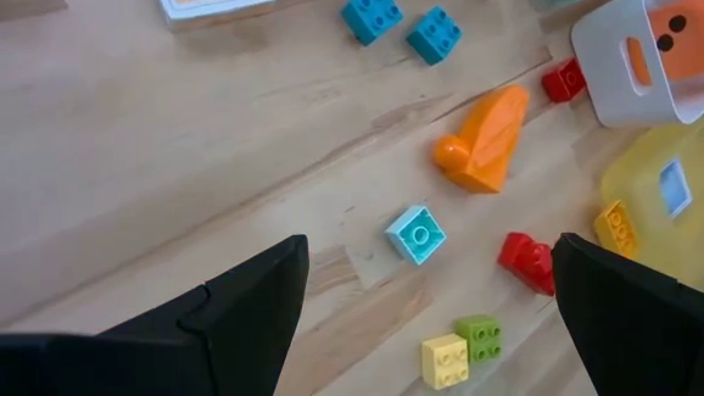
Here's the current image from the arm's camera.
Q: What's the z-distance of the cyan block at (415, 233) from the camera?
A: ~29.8 cm
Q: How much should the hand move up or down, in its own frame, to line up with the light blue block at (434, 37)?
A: 5.5 cm up
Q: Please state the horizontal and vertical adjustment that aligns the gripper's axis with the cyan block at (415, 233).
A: 0.6 cm right; 8.4 cm down
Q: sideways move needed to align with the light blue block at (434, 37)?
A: 2.1 cm right
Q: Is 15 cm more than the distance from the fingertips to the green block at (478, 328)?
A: no
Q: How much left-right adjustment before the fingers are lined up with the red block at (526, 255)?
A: 10.4 cm right
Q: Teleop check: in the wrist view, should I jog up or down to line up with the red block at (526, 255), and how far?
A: 12.0 cm down
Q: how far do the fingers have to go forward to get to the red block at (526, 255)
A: ~20.0 cm
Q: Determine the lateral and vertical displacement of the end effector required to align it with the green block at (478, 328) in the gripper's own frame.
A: 5.8 cm right; 16.6 cm down
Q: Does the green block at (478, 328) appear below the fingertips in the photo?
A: yes
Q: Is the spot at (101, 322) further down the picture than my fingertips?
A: yes
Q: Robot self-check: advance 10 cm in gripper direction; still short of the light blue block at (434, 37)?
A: yes
